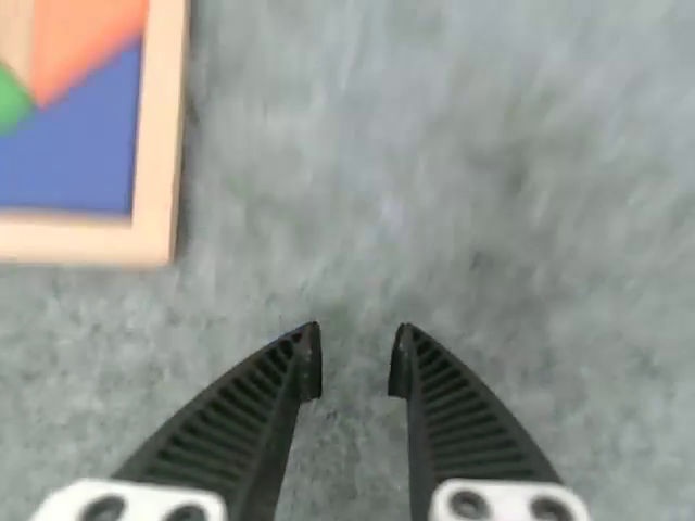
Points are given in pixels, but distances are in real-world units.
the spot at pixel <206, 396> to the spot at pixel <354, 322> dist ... 2.1 inches
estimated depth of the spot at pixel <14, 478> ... 4.7 inches
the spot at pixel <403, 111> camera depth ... 6.0 inches
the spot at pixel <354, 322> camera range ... 5.5 inches
